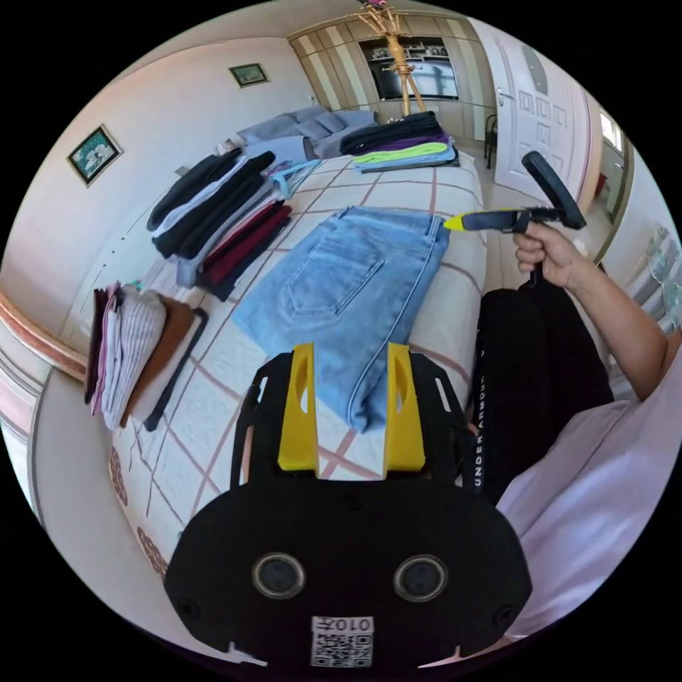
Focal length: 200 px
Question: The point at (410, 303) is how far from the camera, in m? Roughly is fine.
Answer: about 0.35 m

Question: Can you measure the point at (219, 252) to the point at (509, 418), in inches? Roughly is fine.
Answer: about 35 in

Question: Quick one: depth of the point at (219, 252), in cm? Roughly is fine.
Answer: about 53 cm

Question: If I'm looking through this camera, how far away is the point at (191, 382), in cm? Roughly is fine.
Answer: about 50 cm

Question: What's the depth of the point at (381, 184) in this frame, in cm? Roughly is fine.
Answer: about 65 cm

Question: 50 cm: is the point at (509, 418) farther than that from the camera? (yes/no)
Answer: no

